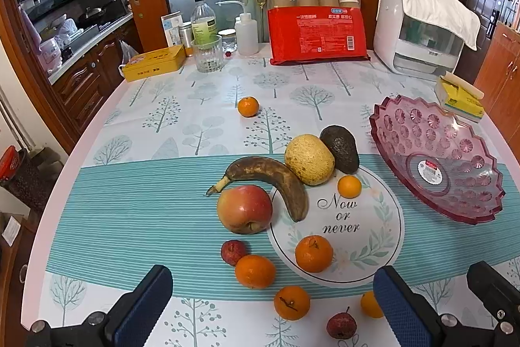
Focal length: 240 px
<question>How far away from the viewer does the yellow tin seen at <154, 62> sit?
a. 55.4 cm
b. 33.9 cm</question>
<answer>a</answer>
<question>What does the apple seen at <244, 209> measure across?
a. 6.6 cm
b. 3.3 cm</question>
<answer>a</answer>
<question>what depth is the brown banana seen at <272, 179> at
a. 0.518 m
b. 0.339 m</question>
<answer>b</answer>
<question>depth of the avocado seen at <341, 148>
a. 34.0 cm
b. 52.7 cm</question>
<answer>a</answer>
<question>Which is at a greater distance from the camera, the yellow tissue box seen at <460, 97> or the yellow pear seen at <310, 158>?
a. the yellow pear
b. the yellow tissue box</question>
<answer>b</answer>
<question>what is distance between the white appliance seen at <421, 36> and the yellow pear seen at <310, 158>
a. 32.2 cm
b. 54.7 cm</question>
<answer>b</answer>
